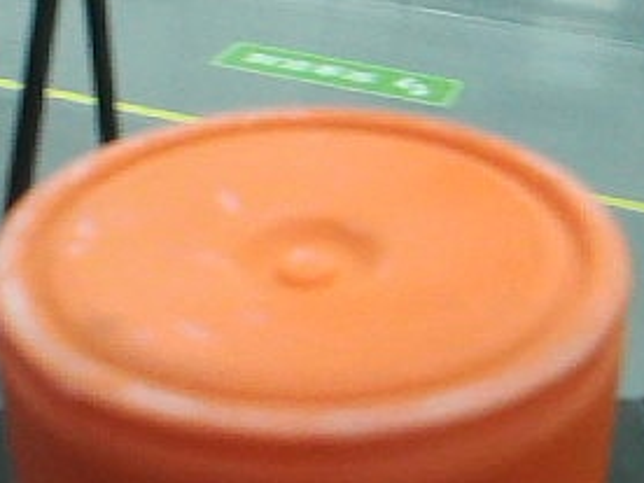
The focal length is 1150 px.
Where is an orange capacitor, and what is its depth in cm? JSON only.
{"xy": [311, 414], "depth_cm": 6.7}
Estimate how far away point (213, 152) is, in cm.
9.1
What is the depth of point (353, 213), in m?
0.09
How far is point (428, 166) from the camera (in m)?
0.09
